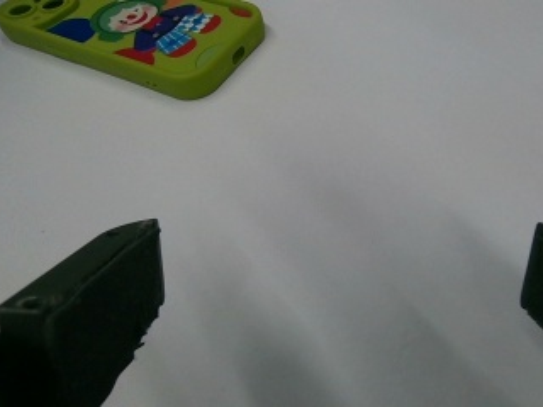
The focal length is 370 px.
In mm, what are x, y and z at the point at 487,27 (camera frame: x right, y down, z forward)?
(125, -102, 201)

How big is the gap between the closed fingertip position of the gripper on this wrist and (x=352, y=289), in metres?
0.030

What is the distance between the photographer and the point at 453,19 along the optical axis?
209 mm

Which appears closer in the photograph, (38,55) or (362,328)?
(362,328)

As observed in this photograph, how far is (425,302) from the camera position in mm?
121

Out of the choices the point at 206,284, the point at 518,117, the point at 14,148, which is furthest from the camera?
the point at 14,148

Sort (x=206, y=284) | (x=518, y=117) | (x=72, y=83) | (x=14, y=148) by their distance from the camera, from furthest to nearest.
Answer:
(x=72, y=83) > (x=14, y=148) > (x=518, y=117) > (x=206, y=284)

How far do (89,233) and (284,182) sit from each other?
0.266 feet

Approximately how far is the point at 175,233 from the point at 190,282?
0.023 meters

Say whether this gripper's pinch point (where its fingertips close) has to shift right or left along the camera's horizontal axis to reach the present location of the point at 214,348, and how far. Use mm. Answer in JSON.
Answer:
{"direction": "left", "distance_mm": 37}

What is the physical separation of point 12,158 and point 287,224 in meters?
0.137

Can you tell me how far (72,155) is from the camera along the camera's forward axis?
181 millimetres

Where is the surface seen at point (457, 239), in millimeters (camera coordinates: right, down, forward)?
(70, 14, 132)

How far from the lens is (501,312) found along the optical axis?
115 mm

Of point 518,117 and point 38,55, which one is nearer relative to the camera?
point 518,117

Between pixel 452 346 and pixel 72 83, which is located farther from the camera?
pixel 72 83

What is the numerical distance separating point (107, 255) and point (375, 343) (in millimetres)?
86

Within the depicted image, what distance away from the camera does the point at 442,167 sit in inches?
5.96

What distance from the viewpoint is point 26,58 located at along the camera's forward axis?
0.229 meters

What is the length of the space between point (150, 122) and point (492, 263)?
163 millimetres

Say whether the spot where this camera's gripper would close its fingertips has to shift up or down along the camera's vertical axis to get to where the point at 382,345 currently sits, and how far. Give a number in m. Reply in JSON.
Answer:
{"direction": "down", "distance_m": 0.039}

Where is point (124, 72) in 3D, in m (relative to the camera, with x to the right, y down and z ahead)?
(-0.076, -0.069, 0.200)

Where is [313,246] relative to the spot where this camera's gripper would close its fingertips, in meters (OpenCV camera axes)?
(-0.003, 0.010, 0.027)

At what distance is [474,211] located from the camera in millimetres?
138

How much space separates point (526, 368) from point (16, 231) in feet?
0.635

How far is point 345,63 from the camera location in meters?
0.197

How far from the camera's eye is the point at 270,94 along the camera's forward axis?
18.9 cm
